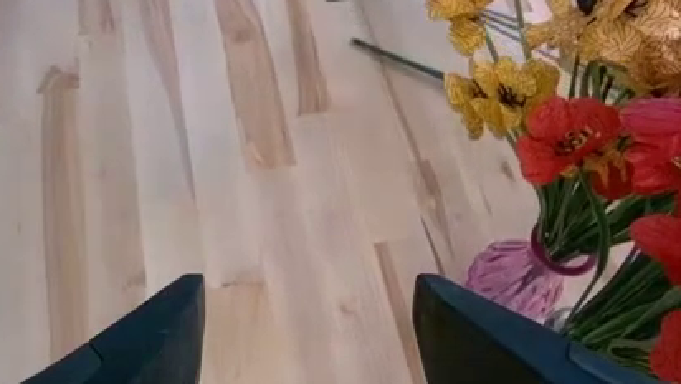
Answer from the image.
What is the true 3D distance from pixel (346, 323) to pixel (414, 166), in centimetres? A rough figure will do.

Estimated: 15 cm.

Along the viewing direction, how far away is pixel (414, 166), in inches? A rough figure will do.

19 in.

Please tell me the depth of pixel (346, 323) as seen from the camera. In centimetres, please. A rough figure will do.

Close to 40 cm.

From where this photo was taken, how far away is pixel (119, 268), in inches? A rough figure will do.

Estimated at 16 in.

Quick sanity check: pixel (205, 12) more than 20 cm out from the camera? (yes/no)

yes

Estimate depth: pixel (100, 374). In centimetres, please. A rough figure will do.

The camera is 6 cm from pixel (100, 374).

